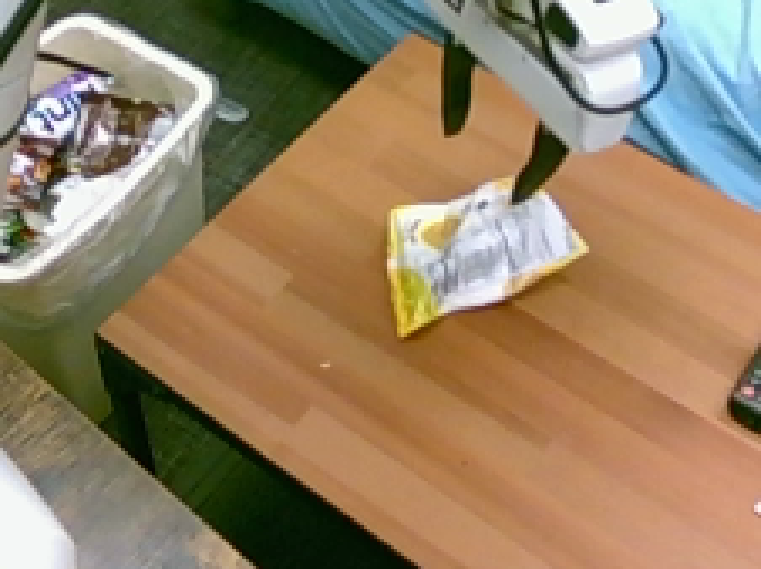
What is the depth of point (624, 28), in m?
0.85
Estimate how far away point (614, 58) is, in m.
0.86
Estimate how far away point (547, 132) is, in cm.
93.1
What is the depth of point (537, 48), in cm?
90.9
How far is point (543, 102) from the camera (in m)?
0.91
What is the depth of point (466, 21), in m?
0.97
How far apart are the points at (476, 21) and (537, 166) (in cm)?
11.4
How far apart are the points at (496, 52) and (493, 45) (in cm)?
0.6
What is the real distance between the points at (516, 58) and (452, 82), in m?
0.10
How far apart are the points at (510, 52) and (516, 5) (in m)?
0.06
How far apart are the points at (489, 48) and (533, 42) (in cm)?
4.9
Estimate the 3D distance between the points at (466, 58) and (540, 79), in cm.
9.6
